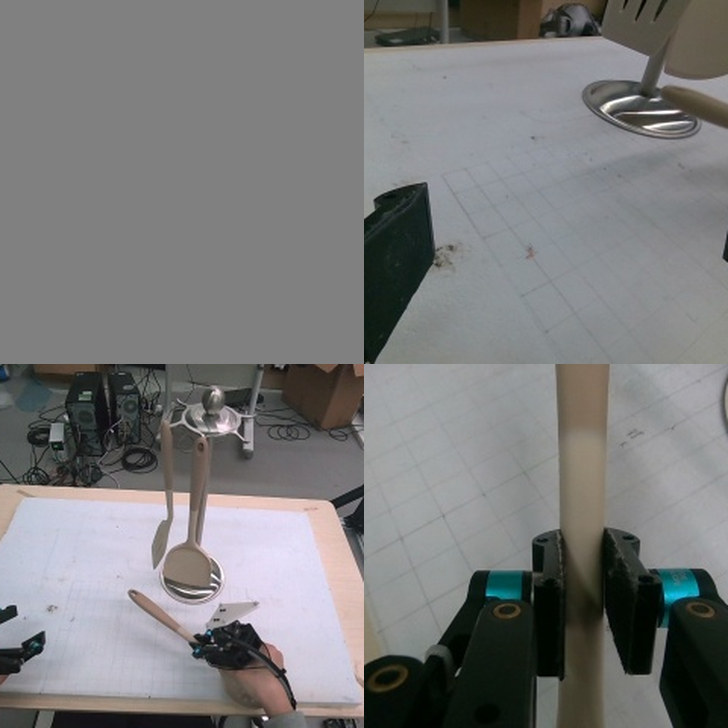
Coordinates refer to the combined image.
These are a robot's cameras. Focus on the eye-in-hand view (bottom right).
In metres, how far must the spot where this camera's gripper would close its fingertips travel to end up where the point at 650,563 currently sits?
0.052

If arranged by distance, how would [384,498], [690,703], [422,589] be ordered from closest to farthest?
[690,703], [422,589], [384,498]

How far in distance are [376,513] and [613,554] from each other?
13.9 cm

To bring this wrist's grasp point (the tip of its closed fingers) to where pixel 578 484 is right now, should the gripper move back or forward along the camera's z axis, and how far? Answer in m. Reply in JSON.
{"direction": "back", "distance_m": 0.018}

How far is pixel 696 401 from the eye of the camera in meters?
0.186

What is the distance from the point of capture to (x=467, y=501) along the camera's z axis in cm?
17.3

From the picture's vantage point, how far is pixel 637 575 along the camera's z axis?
0.252 ft

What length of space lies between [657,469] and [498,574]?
0.390 ft

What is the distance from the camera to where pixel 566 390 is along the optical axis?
0.291ft

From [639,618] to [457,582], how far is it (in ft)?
0.330

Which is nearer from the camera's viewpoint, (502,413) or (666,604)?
(666,604)

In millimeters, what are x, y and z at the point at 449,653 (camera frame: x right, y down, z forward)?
(-20, 22, 68)

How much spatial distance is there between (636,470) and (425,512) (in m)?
0.112

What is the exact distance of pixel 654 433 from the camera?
0.589 ft

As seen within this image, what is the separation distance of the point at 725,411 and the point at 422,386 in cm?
18.5

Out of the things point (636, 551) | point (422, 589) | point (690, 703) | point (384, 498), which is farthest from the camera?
point (384, 498)

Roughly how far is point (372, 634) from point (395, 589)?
22 millimetres

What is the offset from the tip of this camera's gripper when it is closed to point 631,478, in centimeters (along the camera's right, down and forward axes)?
(3.4, -4.1, 5.6)

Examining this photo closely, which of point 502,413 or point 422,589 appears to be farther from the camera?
point 502,413

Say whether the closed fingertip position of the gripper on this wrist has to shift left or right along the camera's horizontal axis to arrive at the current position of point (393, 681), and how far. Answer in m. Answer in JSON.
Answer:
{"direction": "left", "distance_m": 0.035}

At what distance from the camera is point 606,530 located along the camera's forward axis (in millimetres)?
106

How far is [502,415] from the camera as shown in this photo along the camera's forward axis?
0.644 feet

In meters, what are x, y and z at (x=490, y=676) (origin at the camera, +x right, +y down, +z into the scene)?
(-0.008, 0.020, 0.051)

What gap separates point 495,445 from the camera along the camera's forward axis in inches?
7.35

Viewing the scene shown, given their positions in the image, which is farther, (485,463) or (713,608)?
(485,463)

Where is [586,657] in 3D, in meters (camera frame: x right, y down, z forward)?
(0.012, 0.034, 0.100)

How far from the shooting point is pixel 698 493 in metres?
0.161
